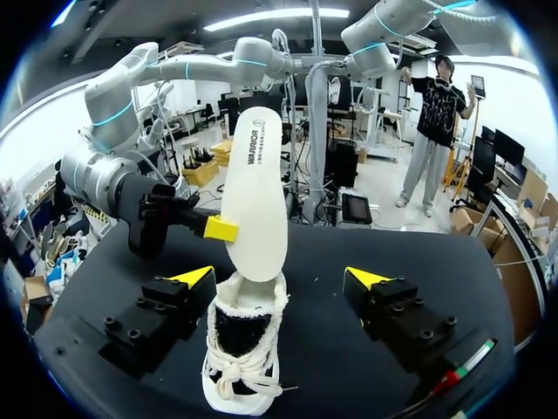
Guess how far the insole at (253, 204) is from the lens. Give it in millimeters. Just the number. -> 229
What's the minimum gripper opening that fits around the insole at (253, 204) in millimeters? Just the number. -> 79
